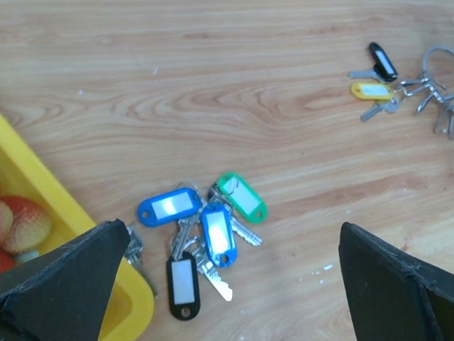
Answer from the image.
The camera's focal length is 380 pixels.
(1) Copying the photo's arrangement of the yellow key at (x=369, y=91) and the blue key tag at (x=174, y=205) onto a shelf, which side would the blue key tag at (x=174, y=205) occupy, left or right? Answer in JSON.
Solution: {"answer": "left"}
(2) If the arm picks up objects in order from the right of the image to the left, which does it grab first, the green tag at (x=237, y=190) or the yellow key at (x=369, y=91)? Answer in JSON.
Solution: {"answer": "the yellow key"}
